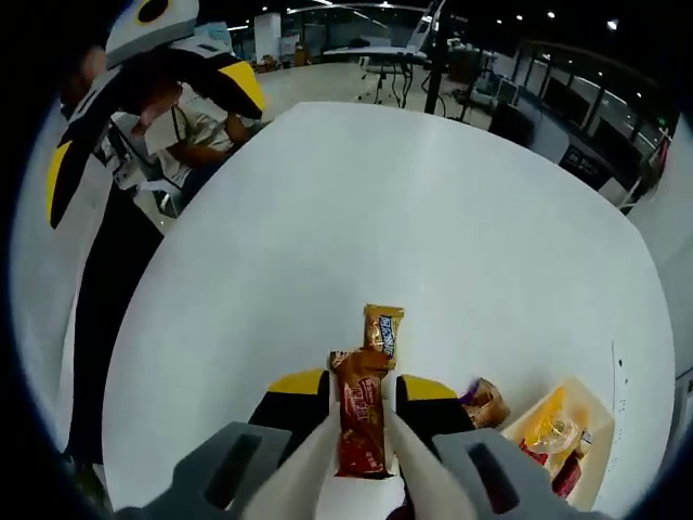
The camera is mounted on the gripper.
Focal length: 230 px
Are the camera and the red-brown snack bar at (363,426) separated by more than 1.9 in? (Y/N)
Y.
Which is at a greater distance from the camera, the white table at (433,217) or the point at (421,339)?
The white table at (433,217).
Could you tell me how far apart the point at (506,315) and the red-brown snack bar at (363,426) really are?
5.7 in.
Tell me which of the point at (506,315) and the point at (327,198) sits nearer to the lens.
The point at (506,315).
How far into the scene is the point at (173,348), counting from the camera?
5.3 in.
